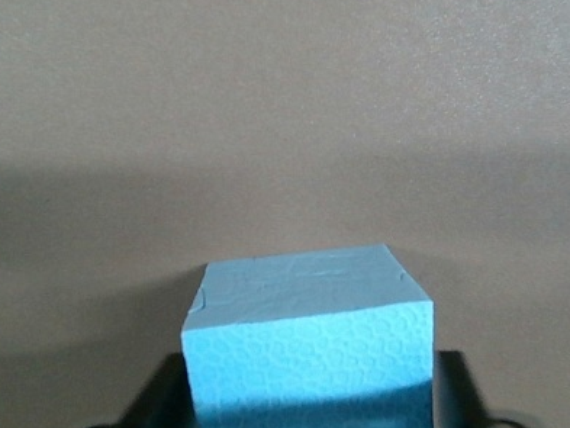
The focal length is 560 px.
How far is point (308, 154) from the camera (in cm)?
18.2
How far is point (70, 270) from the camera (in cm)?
17.3
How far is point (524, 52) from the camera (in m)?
0.190
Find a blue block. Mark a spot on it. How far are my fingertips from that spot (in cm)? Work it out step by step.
Where the fingertips would meet: at (316, 373), depth ≈ 16.4 cm
Blue block: at (309, 347), depth ≈ 12.8 cm
Forward = object depth − fingertip depth = 12.8 − 16.4 = -3.6 cm
Right of the fingertips ≈ 0.1 cm
Down from the fingertips ≈ -1.9 cm
Straight-line distance = √(forward² + right² + down²) = √((-3.6)² + 0.1² + (-1.9)²) = 4.1 cm
